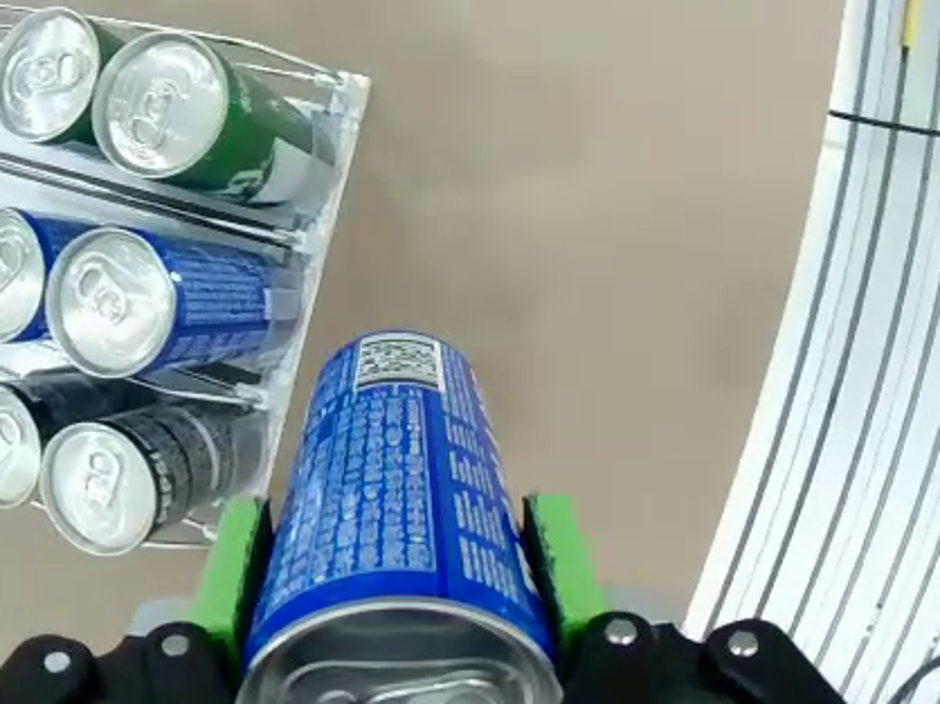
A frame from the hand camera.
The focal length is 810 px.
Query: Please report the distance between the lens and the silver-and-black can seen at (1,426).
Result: 30.2 cm.
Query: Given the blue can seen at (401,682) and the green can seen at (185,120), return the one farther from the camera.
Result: The green can.
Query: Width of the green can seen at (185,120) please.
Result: 4.7 cm.
